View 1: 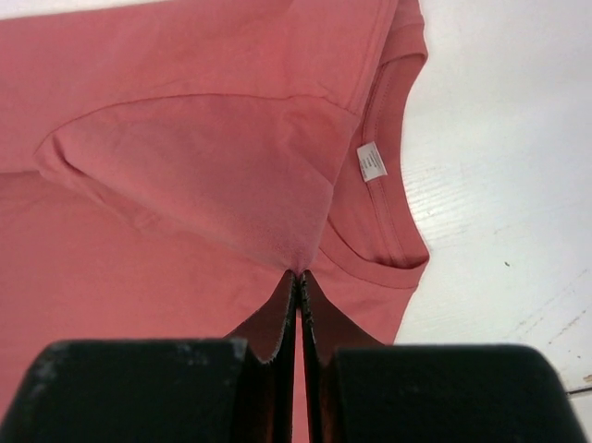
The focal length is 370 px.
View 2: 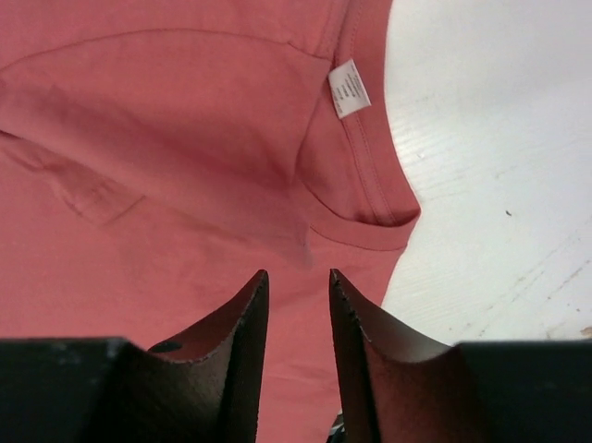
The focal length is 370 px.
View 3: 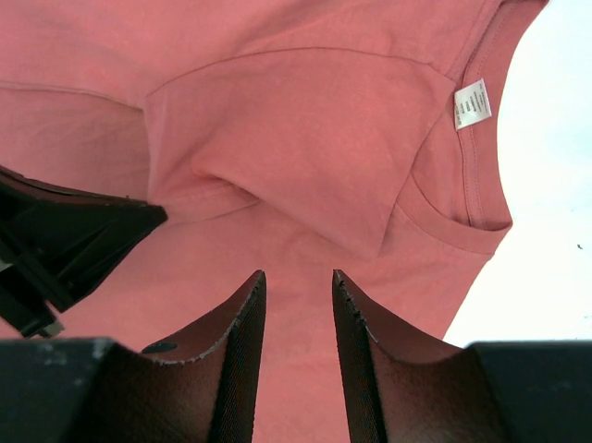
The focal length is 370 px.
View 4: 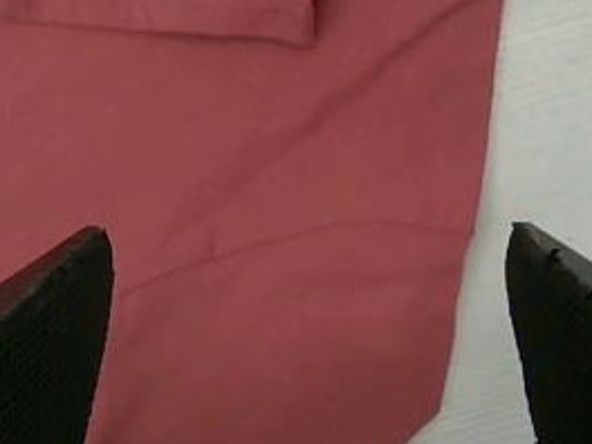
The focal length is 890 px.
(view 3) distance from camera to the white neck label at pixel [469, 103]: 0.244 m
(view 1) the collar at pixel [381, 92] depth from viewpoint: 0.261 m
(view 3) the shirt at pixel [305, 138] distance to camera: 0.277 m
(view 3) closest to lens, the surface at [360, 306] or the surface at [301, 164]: the surface at [360, 306]
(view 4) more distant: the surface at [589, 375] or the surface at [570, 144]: the surface at [570, 144]
